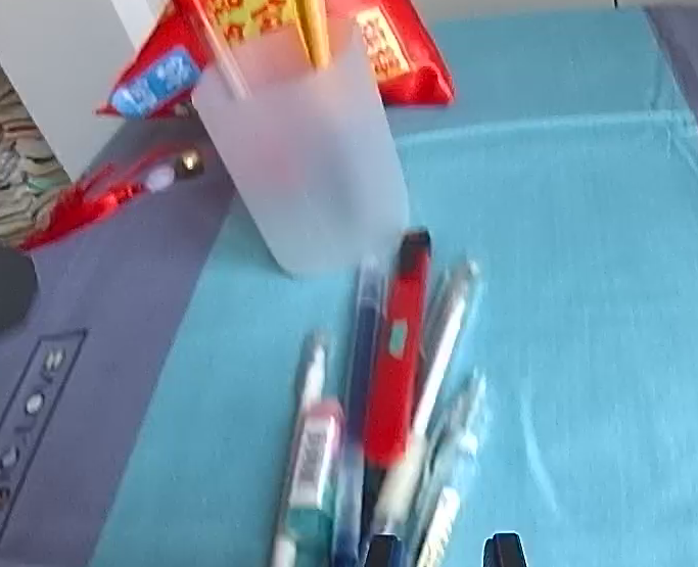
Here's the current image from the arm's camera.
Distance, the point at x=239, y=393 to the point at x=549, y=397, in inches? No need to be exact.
approximately 5 inches

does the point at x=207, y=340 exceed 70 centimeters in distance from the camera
no

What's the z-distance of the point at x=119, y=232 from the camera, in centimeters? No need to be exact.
approximately 37 centimeters

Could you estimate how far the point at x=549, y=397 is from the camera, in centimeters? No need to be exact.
approximately 20 centimeters

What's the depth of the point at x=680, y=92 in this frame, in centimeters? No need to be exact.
approximately 31 centimeters

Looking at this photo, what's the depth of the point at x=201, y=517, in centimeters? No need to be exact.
approximately 21 centimeters

